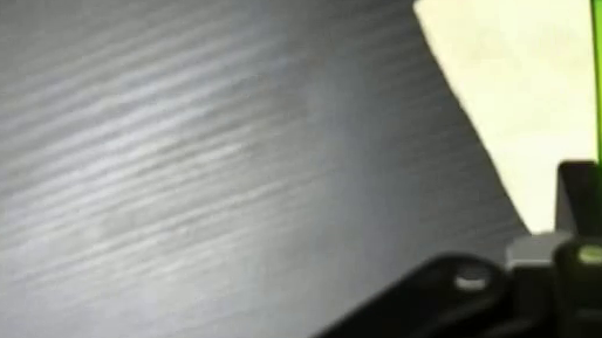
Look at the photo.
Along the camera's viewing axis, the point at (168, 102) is 0.337 m out.
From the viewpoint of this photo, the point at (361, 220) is 0.337 m away.
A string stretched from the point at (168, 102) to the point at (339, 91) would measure 0.066 m.
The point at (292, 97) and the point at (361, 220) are 0.056 m apart.
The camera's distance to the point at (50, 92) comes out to 0.350 m.
